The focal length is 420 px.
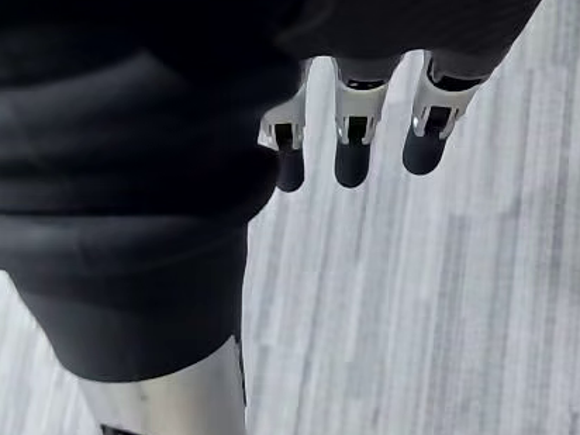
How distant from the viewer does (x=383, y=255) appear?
69.3 centimetres

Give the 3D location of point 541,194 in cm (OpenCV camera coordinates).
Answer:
(32.8, -2.8, 56.4)

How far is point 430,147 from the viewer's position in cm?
16.4

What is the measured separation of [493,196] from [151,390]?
0.626m

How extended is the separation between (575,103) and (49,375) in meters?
1.646

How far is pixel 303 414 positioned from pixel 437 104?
2.226 feet

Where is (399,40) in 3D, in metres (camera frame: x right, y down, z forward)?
(0.017, -0.028, 0.071)

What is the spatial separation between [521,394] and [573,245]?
193mm

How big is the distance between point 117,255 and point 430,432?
2.032 ft

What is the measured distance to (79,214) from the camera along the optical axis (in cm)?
5.1

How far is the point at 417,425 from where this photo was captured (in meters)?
0.568

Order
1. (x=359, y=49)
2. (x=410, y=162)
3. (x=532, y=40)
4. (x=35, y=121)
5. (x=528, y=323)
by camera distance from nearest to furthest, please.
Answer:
(x=35, y=121)
(x=359, y=49)
(x=410, y=162)
(x=528, y=323)
(x=532, y=40)

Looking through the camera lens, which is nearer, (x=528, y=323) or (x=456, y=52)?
(x=456, y=52)

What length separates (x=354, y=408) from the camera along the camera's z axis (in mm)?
642

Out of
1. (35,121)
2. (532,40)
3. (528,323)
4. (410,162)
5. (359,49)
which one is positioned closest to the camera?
(35,121)

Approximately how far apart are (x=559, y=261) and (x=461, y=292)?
0.407 ft

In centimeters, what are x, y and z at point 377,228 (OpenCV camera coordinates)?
(14.8, 2.0, 71.9)

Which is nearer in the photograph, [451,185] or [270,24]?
[270,24]

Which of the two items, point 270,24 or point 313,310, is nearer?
point 270,24

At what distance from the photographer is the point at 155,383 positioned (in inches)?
2.35

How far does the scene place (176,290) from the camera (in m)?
0.056

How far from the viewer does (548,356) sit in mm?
498

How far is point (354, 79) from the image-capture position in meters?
0.137
